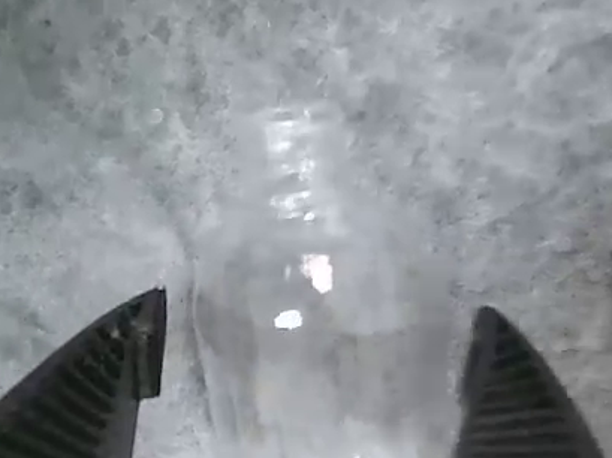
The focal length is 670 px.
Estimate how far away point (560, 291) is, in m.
0.140
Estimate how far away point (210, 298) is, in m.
0.136
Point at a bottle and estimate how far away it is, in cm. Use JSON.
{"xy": [323, 382], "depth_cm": 14.4}
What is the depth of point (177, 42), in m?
0.119
